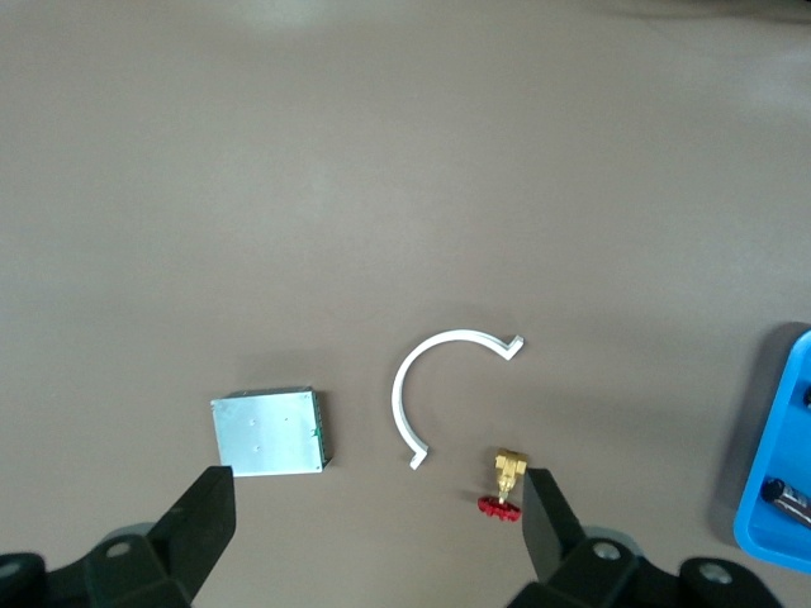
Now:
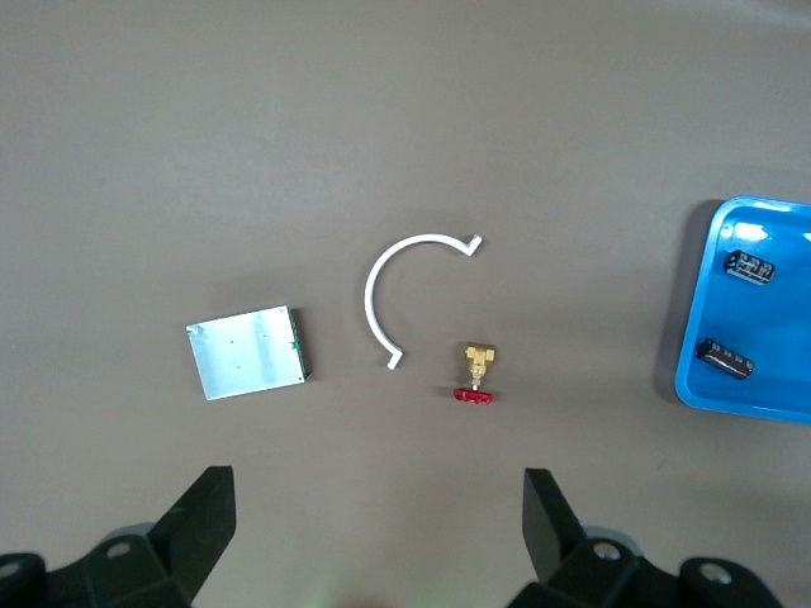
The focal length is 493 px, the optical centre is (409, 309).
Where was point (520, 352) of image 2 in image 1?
[555, 466]
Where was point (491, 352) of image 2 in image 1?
[522, 464]
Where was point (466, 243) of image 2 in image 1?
[507, 345]
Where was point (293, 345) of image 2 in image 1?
[314, 432]
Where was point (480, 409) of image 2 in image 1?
[505, 526]
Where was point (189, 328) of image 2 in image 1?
[213, 403]
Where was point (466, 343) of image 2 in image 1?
[497, 450]
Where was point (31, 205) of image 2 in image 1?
[81, 264]
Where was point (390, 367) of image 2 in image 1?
[413, 467]
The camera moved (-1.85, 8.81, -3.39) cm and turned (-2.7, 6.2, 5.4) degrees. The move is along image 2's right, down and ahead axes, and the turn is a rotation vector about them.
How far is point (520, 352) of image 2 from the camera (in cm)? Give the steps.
In image 1: (555, 466)
Lens distortion: small
Corrected for the turn = (555, 466) rotated by (2.7, -6.2, -5.4) degrees = (509, 426)
Disparity in y = 426 - 352 = 74 px
Pixels from centre = 426 - 309 = 117 px
Depth = (focal length * move down - pixels from centre * move ahead) / disparity = (493 * 8.81 - 117 * (-3.39)) / 74 = (4343.33 - (-396.63)) / 74 = 4739.96 / 74 = 64.1 cm
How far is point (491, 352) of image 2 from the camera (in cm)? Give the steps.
In image 1: (522, 464)
Lens distortion: small
Corrected for the turn = (522, 464) rotated by (2.7, -6.2, -5.4) degrees = (478, 428)
Disparity in y = 428 - 352 = 76 px
Pixels from centre = 428 - 309 = 119 px
Depth = (focal length * move down - pixels from centre * move ahead) / disparity = (493 * 8.81 - 119 * (-3.39)) / 76 = (4343.33 - (-403.41)) / 76 = 4746.74 / 76 = 62.5 cm
